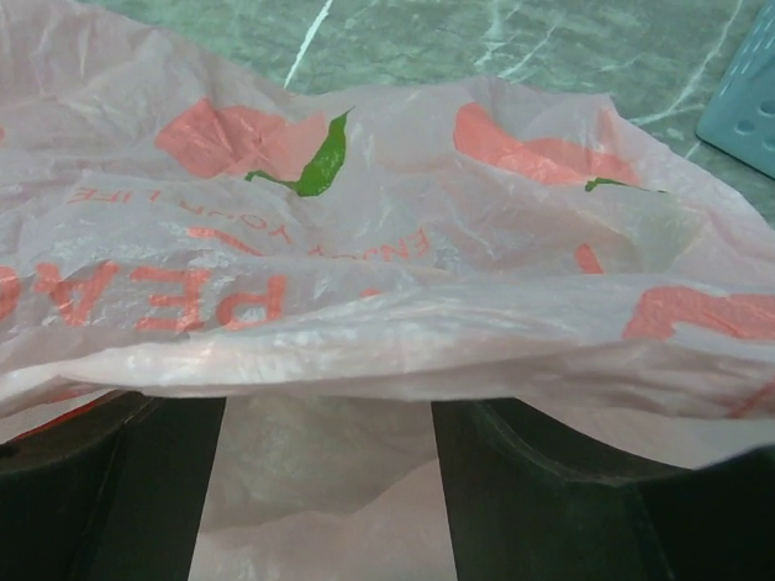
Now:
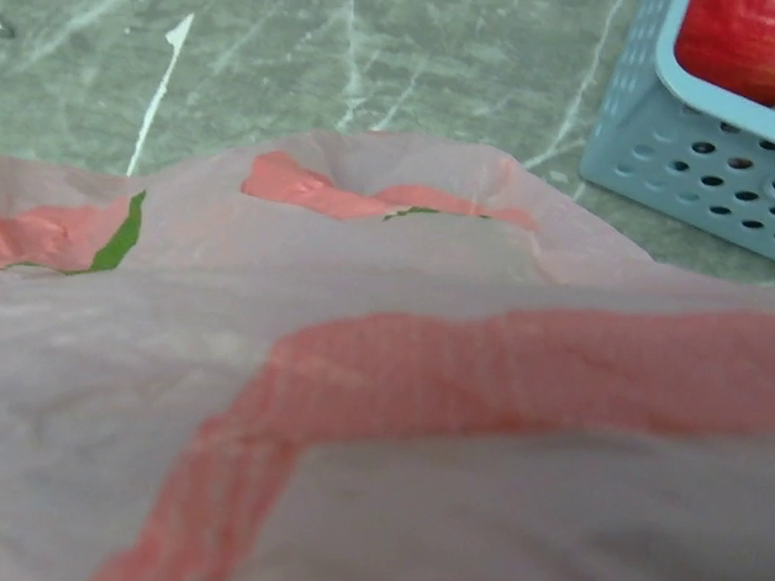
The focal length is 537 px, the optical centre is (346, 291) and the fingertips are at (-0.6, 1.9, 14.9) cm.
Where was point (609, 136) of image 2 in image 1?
[734, 94]
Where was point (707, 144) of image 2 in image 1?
out of view
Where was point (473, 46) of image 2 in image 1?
[608, 9]
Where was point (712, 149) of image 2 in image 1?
out of view
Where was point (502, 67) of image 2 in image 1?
[633, 31]
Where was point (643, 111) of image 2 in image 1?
out of view
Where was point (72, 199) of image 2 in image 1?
[263, 105]
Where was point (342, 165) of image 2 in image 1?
[500, 111]
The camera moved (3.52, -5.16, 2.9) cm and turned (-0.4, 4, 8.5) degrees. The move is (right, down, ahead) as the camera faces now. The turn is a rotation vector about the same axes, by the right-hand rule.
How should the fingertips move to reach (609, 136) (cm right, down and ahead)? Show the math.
Match in image 1: (734, 94)
Lens distortion: small
Without the rotation = (734, 94) rotated by (0.4, -4, -8.5) degrees = (649, 48)
Shift in y = 48 - 136 = -88 px
Pixels from centre = 48 - 291 = -243 px
Depth = (focal length * move down - pixels from centre * move ahead) / shift = (537 * (-5.16) - (-243) * 2.9) / (-88) = (-2770.92 - (-704.7)) / (-88) = -2066.22 / (-88) = 23.5 cm
Right of the camera = (x - centre x) * depth / focal length = (609 - 346) * 23.5 / 537 = 11.5 cm
Down from the camera = (y - centre y) * depth / focal length = (136 - 291) * 23.5 / 537 = -6.8 cm
Offset = (right, down, depth) - fingertips = (11.5, -6.8, 23.5) - (-0.6, 1.9, 14.9) = (12.1, -8.7, 8.6) cm
Between the fingers? no
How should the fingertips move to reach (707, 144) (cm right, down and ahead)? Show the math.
Match in image 1: out of view, so can't triangulate
Depth by eye ≈ 20.4 cm
Right of the camera ≈ 13.9 cm
Down from the camera ≈ -5.6 cm
Offset = (right, down, depth) - fingertips = (13.9, -5.6, 20.4) - (-0.6, 1.9, 14.9) = (14.5, -7.5, 5.5) cm
Between the fingers? no
